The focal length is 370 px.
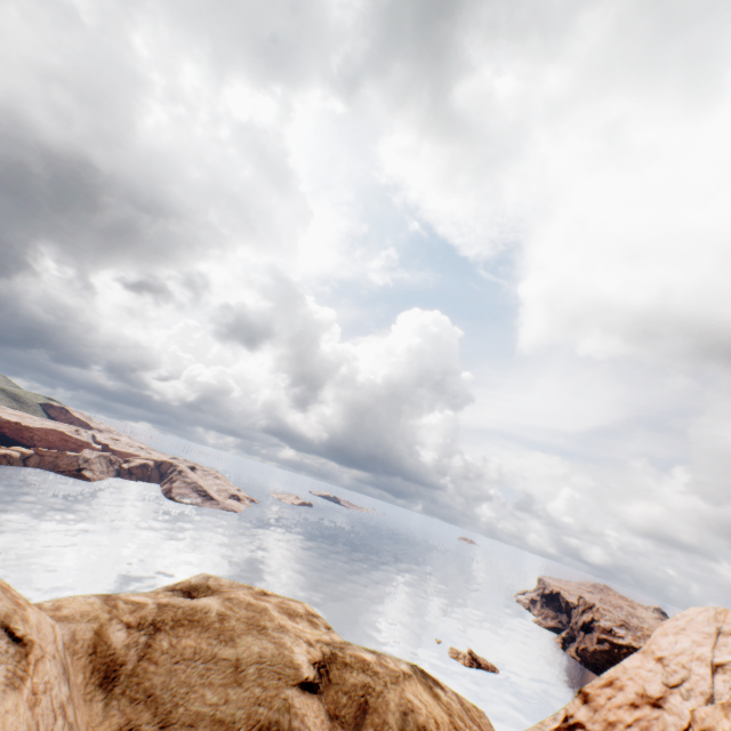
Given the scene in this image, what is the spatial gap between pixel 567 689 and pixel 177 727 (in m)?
109

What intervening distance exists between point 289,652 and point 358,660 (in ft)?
2.84

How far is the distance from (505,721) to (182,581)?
7916 cm

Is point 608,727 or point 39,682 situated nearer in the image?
point 39,682

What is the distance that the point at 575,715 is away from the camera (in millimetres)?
50031

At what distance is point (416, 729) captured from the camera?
380cm

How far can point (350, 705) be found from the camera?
12.8 feet

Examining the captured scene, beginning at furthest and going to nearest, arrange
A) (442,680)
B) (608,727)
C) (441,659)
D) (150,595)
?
(441,659)
(442,680)
(608,727)
(150,595)

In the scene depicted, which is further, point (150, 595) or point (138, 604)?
point (150, 595)

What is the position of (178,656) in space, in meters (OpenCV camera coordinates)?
(-2.12, 3.31, 4.16)

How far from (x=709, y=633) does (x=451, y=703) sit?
211 feet

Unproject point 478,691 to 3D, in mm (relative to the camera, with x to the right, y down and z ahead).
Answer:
(20142, 58383, 65438)

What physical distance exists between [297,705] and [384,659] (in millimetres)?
1465

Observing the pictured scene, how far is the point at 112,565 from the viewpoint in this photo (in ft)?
230

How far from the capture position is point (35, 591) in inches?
2156

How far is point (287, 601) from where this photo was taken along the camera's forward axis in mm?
5750

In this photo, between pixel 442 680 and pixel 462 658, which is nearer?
pixel 442 680

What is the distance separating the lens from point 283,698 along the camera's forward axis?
11.9ft

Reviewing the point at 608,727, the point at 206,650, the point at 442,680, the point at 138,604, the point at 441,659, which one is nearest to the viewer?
the point at 206,650

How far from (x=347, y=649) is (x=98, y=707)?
2.66m

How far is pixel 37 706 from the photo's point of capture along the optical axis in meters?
2.41

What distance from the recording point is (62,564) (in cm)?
6475

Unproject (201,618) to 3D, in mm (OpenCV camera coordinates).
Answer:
(-2123, 3277, 4734)
